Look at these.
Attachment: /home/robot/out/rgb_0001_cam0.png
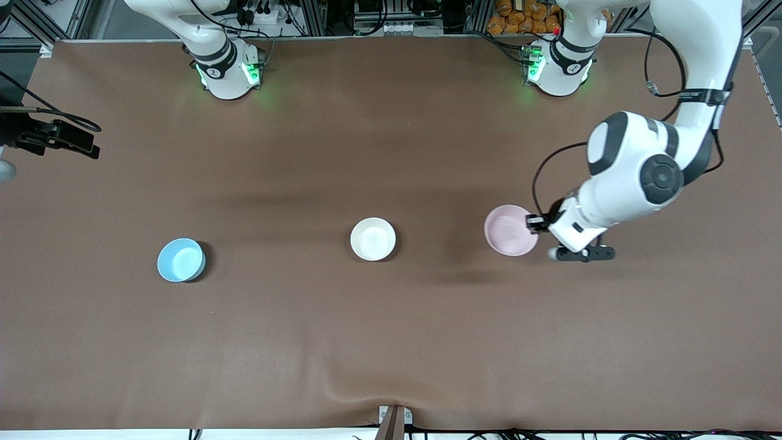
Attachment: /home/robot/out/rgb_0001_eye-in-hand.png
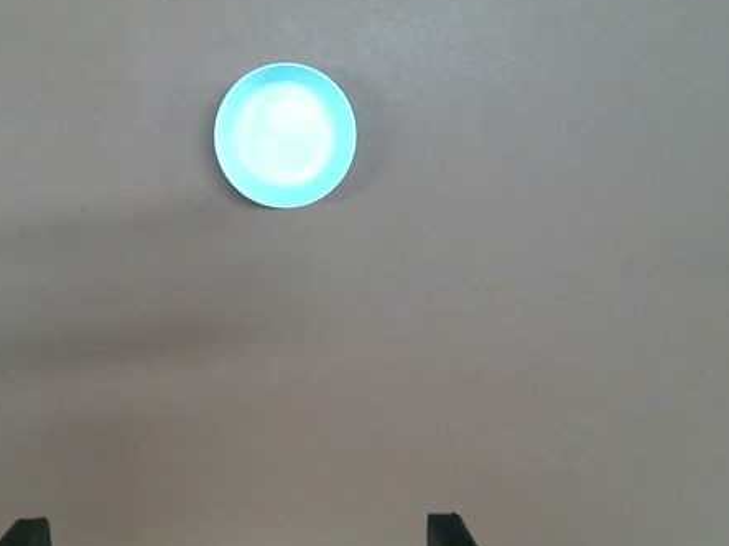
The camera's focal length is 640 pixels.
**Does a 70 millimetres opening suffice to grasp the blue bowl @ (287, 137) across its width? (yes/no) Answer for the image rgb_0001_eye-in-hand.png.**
No

